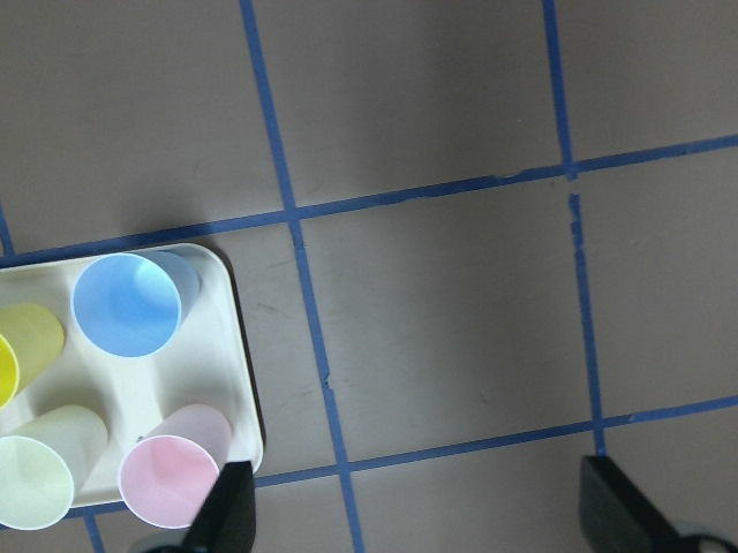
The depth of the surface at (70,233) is 45.3 centimeters.
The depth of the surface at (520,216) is 46.3 centimeters.
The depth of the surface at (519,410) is 49.8 centimeters.
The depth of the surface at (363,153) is 45.0 centimeters.
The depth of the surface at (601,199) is 46.3 centimeters.
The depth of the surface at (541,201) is 46.2 centimeters.
